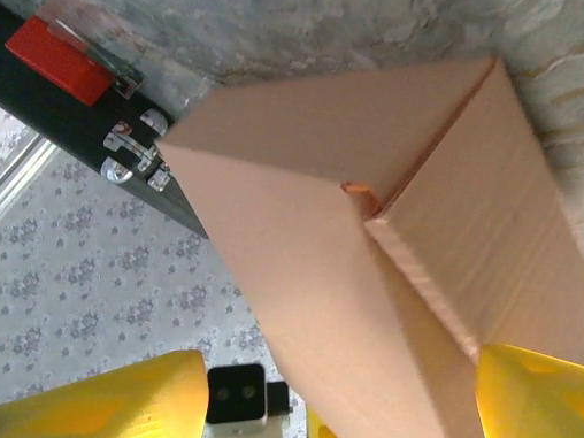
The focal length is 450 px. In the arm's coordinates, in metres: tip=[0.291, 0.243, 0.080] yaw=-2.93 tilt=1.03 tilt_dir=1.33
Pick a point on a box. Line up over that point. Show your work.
Box: at (405, 268)
Spot straight below the gripper: (376, 317)
Error right in the picture ≈ -0.001 m
Error up in the picture ≈ 0.014 m
Picture right, in the arm's axes = (cos(yaw), sin(yaw)) = (cos(-2.93), sin(-2.93)) = (-0.978, -0.210)
Picture up, in the arm's axes = (-sin(yaw), cos(yaw)) = (0.210, -0.978)
Move = error right · picture right + error up · picture up = -0.001 · (-0.978, -0.210) + 0.014 · (0.210, -0.978) = (0.004, -0.013) m
Goal = tip + move = (0.291, 0.243) + (0.004, -0.013) = (0.295, 0.230) m
Length of the move = √(0.004² + (-0.013)²) = 0.014 m
Lined up before moving (within 0.02 m)? 0.014 < 0.02, so yes
